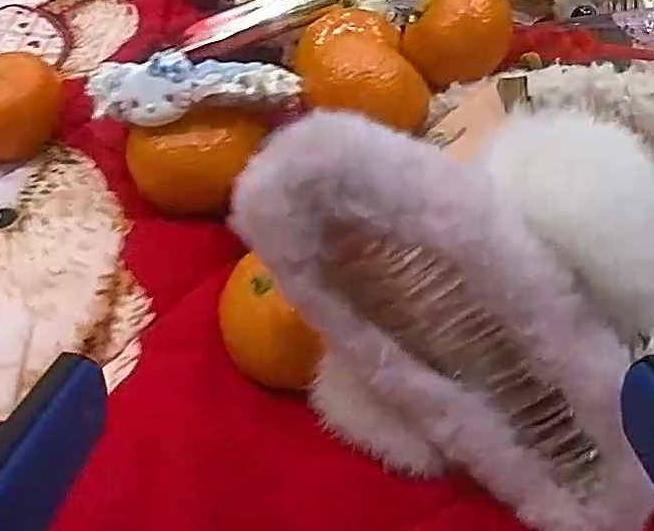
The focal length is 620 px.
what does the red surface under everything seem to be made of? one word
fabric
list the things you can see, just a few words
oranges, fluffy hair clip, hello kitty clip, red cloth, gripper tips
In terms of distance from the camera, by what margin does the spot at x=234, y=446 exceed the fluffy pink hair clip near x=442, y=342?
About 2.7 cm.
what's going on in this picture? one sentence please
a fluffy pale hair clip is seen up close above a red patterned cloth, with several oranges and other small items around it.
